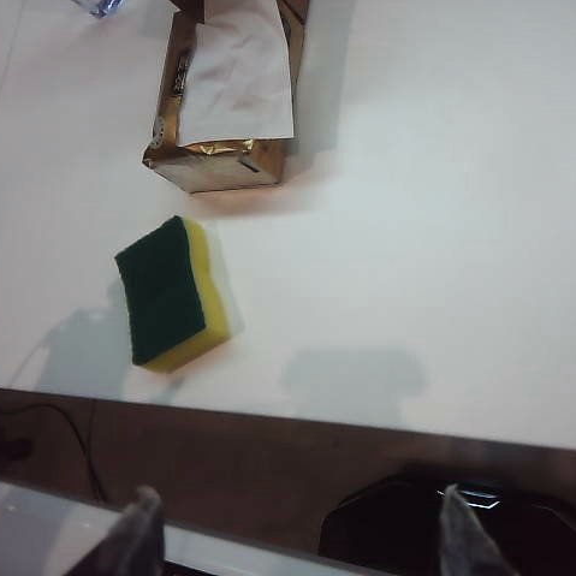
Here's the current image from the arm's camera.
From the hand's current position, the sponge located at <172, 294> is to the left.
